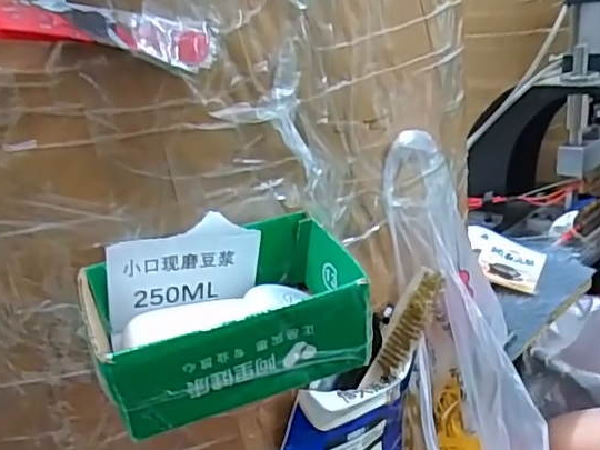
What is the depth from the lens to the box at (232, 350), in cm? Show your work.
Edge pixels: (93, 358), (368, 288)
Actual span across the view ≈ 16.7 cm
Span in pixels = √((368 - 93)² + (358 - 288)²) = 284 px
Focal length ≈ 650 px
Depth = focal length × actual span / span in pixels = 650 × 16.7 / 284 = 38.2 cm
